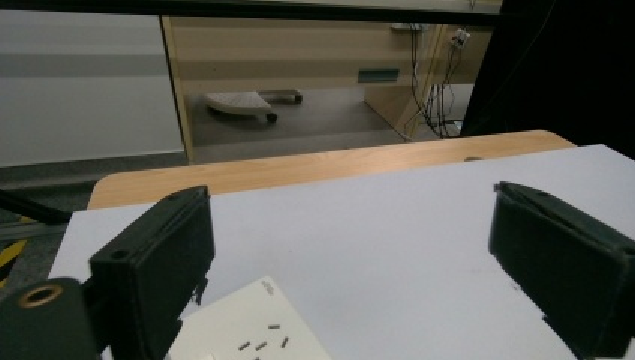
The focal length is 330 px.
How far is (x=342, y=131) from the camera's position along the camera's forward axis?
1.87m

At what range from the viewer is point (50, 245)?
1056mm

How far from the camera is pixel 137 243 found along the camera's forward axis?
6.4cm

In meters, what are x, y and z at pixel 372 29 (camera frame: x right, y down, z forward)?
(0.231, -0.644, 1.383)

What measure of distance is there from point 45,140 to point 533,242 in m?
1.59

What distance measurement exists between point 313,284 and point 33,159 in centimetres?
147.6

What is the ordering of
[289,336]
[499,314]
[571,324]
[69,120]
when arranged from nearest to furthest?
[571,324], [289,336], [499,314], [69,120]

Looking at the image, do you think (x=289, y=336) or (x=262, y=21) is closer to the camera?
(x=289, y=336)

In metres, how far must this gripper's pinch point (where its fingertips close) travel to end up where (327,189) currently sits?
0.29

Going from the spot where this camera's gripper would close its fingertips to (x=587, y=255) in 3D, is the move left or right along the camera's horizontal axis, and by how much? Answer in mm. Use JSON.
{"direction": "right", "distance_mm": 44}

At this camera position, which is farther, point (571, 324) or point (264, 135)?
point (264, 135)

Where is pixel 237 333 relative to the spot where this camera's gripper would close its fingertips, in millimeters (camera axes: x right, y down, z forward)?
(-65, 98, 109)

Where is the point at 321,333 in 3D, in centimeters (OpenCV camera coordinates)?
(0.3, 12.0, 25.4)

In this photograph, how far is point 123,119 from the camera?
1.26 m

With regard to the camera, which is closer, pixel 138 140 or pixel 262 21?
pixel 262 21

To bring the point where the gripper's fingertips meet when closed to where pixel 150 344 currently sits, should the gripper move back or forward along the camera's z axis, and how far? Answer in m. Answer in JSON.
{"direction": "back", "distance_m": 0.051}

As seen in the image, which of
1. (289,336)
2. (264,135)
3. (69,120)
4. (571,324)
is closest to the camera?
(571,324)

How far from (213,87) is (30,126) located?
0.67 m

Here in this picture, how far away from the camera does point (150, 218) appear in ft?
0.24

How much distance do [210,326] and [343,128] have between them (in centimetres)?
173.9

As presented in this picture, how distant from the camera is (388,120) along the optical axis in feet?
6.54

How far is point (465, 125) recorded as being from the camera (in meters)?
1.56

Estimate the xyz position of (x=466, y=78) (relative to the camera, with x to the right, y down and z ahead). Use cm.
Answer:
(77.3, -52.8, 168.3)

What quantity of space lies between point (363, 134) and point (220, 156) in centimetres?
80.2

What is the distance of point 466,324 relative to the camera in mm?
270

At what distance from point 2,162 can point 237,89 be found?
36.68 inches

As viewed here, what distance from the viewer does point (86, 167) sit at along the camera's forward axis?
1327 millimetres
